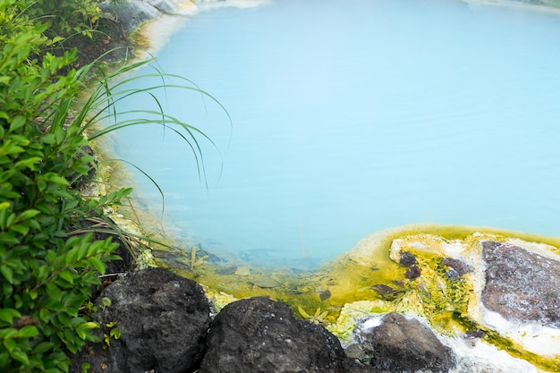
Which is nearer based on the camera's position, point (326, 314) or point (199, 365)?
point (199, 365)

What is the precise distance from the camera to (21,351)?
1.15m

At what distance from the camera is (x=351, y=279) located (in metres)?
2.39

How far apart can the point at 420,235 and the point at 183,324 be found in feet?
4.78

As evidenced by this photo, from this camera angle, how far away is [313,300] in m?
2.24

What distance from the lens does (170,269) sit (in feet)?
7.53

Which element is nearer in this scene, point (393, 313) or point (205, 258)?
point (393, 313)

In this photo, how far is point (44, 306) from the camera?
51.4 inches

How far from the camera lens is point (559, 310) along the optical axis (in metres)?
2.14

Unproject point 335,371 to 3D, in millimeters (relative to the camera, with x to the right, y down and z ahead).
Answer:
(181, 599, 1671)

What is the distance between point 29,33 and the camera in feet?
4.56

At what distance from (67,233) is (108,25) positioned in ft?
11.9

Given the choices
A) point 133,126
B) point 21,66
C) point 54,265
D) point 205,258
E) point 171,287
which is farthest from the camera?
point 133,126

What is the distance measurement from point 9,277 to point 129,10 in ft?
16.3

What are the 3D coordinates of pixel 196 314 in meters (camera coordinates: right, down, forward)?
(-0.29, 0.45, 1.80)

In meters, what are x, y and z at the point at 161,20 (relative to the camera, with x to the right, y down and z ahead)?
(-1.38, -1.93, 6.01)

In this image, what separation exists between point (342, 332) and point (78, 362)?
0.98 m

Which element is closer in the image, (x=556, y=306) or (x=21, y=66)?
(x=21, y=66)

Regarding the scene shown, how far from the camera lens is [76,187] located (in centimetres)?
253

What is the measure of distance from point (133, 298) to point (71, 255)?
1.85 ft

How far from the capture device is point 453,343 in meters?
2.03

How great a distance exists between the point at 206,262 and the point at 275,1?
547 cm

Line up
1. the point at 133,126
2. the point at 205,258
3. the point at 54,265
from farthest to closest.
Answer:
the point at 133,126 → the point at 205,258 → the point at 54,265
